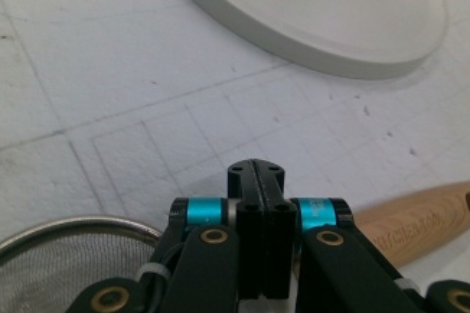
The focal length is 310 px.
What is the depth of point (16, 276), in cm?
8.6
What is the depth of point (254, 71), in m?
0.151
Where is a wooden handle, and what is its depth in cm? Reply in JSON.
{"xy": [417, 221], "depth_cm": 10.6}
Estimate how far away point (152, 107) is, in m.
0.124
